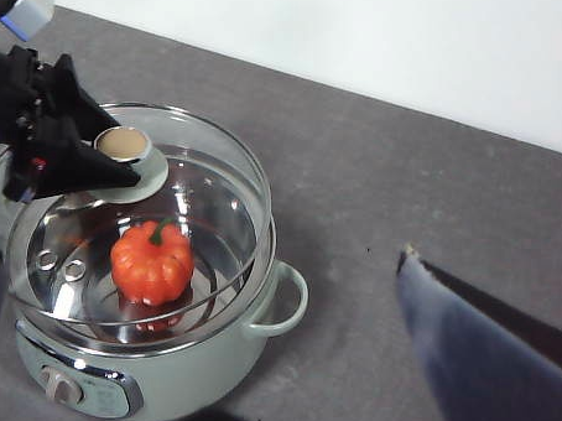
Query: Quick question, how long is the knob @ x=63, y=389?
Result: 37 millimetres
Query: How far is the pot @ x=108, y=357 to the knob @ x=63, y=389?
Result: 58 millimetres
Query: i need the depth for the pot @ x=108, y=357
Result: 411 millimetres
